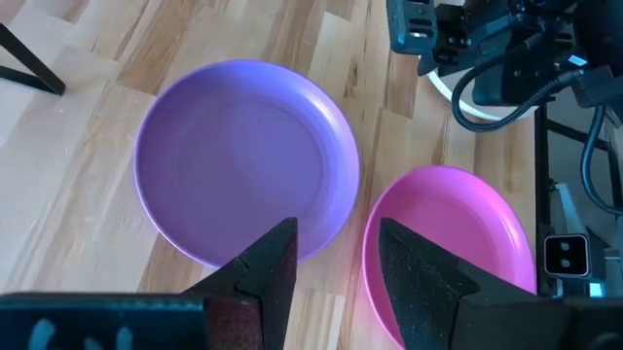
Q: Looking at this photo, would you say the spot at [479, 176] is nearer to the camera than the spot at [260, 190]? (yes/no)
A: No.
Q: The spot at [146, 102] or the spot at [550, 155]: which one is nearer the camera?
A: The spot at [146, 102].
Q: Determine whether the spot at [315, 293] is located at a distance greater than 12 cm from the camera. (yes/no)
A: Yes.
Q: Camera distance of the spot at [118, 79]? [centimeters]
A: 29.1 cm.
Q: Can you tell how far the spot at [375, 299] is from the camera? [centimeters]
A: 28.3 cm.
Q: Calculate the distance from the spot at [479, 176] to the spot at [260, 190]. [centimeters]
A: 26.4 cm.
